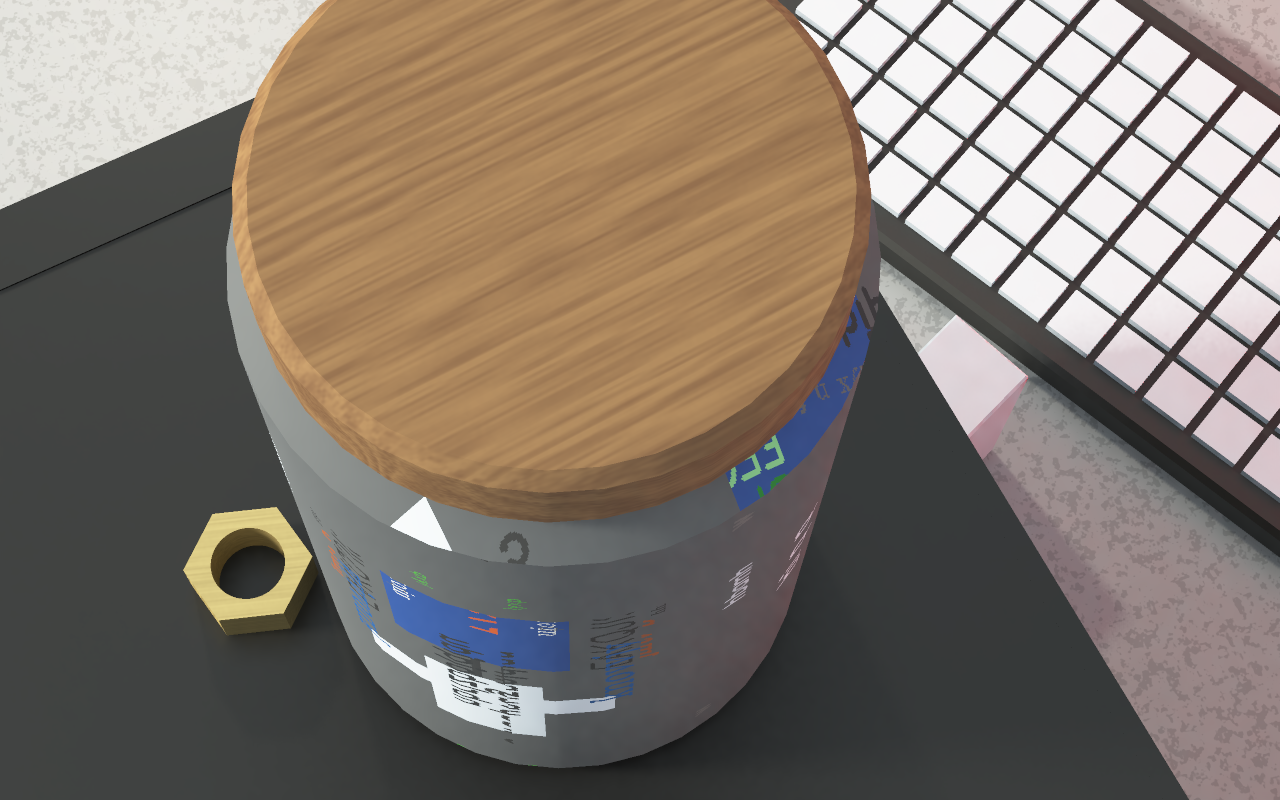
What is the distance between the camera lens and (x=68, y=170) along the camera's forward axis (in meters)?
0.754

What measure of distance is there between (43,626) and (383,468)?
15.4 centimetres

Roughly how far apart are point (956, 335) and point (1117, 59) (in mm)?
149

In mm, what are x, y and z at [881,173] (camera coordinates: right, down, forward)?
(79, -74, 741)

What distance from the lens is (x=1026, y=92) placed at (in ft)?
2.471

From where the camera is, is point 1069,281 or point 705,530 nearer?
point 705,530

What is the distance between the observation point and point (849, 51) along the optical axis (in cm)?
76.0

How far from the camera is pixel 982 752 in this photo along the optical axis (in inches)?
15.45

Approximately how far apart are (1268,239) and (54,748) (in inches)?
18.83

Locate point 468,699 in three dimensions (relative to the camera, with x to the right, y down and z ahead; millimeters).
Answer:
(-26, 46, 347)

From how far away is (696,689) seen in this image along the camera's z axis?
35.7 cm

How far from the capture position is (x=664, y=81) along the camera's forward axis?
274 mm

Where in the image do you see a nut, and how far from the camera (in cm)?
[240,536], 39.6 cm

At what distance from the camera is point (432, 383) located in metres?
0.259

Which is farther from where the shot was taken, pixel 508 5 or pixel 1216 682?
pixel 1216 682

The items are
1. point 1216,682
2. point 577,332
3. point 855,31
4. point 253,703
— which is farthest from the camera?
point 855,31

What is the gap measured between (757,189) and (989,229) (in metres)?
0.477

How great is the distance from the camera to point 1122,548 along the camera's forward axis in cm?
71.5
